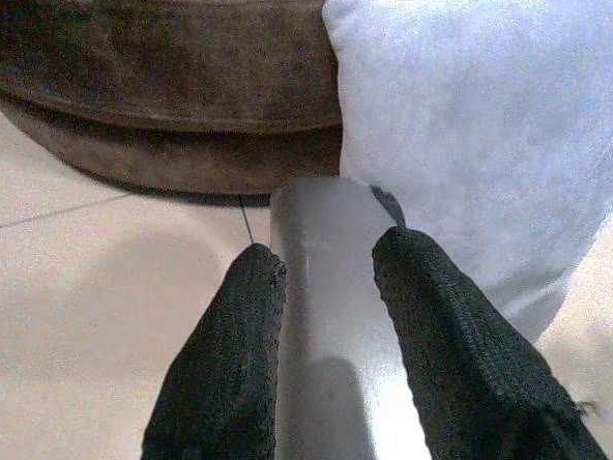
**what is distance of pixel (x=593, y=394) to the camera
(Unit: millimetres) Answer in a sentence.**
The photo places pixel (x=593, y=394) at a depth of 520 millimeters.

**Okay, pixel (x=10, y=199) versus pixel (x=436, y=422): which one's closer to the camera? Answer in a sentence.**
Pixel (x=10, y=199) and pixel (x=436, y=422) differ in depth, and the closer of them is pixel (x=436, y=422).

**Which has more distance from the camera: pixel (x=455, y=189) or pixel (x=222, y=127)? Answer in a sentence.**
Looking at pixel (x=222, y=127) and pixel (x=455, y=189), the one further back is pixel (x=222, y=127).

**How much distance lies between pixel (x=10, y=199) and pixel (x=469, y=213), point to point? (Unit: millimetres) Answer in a sentence.**
The 3D distance between pixel (x=10, y=199) and pixel (x=469, y=213) comes to 569 millimeters.

**Pixel (x=436, y=422) is how far from pixel (x=455, y=189)? (Unit: millimetres) Answer in a sentence.**
In the real scene, pixel (x=455, y=189) and pixel (x=436, y=422) are separated by 242 millimeters, point to point.

**what is distance of pixel (x=469, y=213) to the camera
(Unit: millimetres) Answer in a sentence.**
Pixel (x=469, y=213) sits 303 millimeters from the camera.

